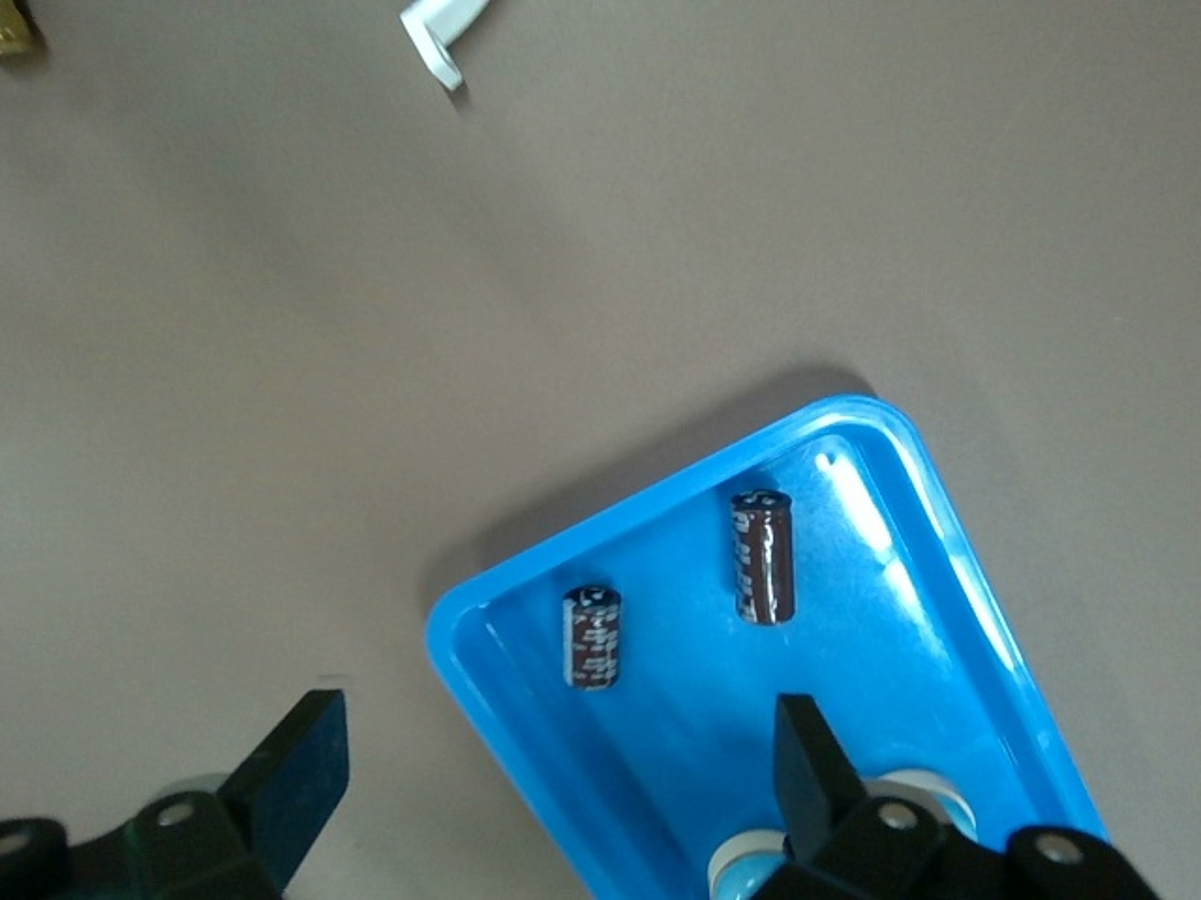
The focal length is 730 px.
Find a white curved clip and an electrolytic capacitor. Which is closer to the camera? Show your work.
White curved clip: at (440, 29), depth ≈ 30.7 cm
Electrolytic capacitor: at (760, 510), depth ≈ 33.9 cm
Comparison: 30.7 < 33.9
Answer: white curved clip
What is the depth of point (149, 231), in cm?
35.3
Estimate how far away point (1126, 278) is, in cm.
33.1
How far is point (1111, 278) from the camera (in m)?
0.33
